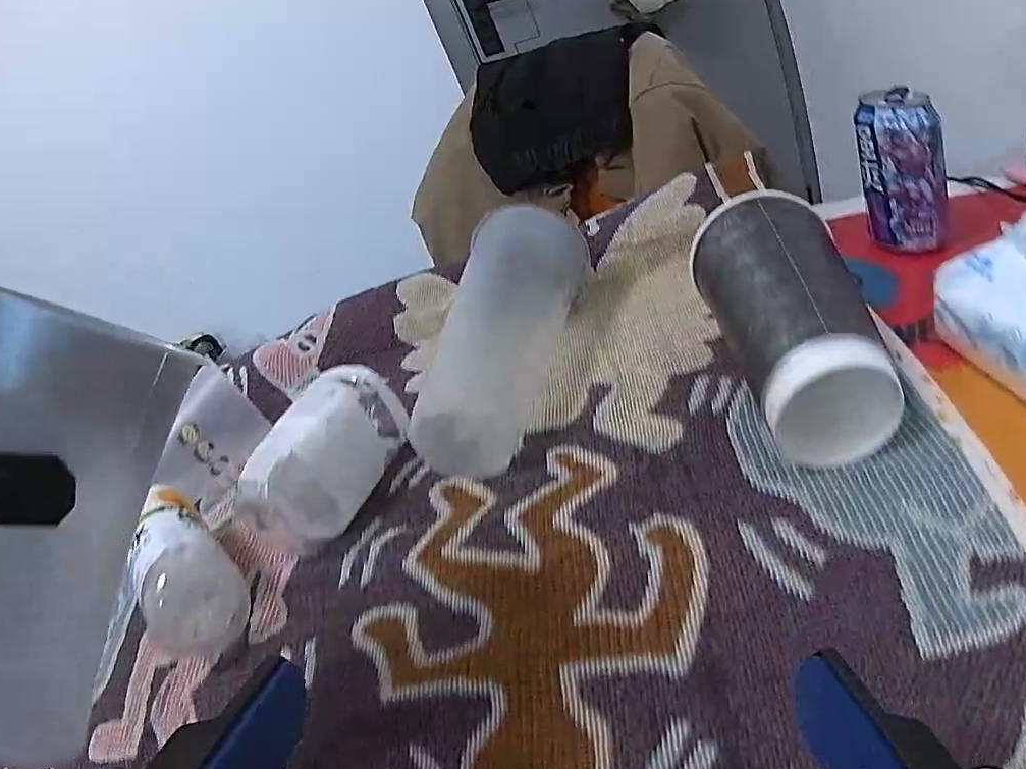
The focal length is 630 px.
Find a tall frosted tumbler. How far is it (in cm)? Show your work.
Position in the image: (493, 340)
Edge pixels: (444, 323), (557, 366)
Apparent span = sqrt((557 - 444)^2 + (366 - 323)^2) = 121 px
Physical span: about 7.5 cm
Depth = focal length * physical span / apparent span = 630 * 7.5 / 121 = 39.0 cm
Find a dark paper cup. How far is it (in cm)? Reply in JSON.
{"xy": [794, 320], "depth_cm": 24.7}
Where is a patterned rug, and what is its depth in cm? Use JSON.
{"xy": [549, 697], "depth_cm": 23.3}
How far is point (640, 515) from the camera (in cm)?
28.7
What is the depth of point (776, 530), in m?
0.253
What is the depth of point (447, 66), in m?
1.368
